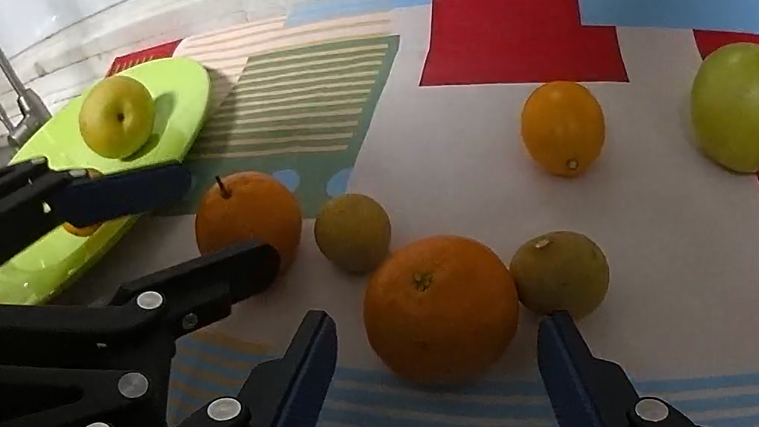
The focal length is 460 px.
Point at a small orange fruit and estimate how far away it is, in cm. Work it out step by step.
Position in the image: (561, 114)
Endpoints: (562, 81), (562, 176)
Size in pixels = 176 - 81 = 95 px
Physical size: about 3.6 cm
Depth = focal length * physical size / size in pixels = 460 * 3.6 / 95 = 17.4 cm
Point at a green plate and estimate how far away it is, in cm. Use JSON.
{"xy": [61, 256], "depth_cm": 18.3}
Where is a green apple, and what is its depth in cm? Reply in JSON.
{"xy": [119, 107], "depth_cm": 20.8}
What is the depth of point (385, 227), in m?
0.152
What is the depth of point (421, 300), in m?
0.110
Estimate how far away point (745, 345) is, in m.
0.114
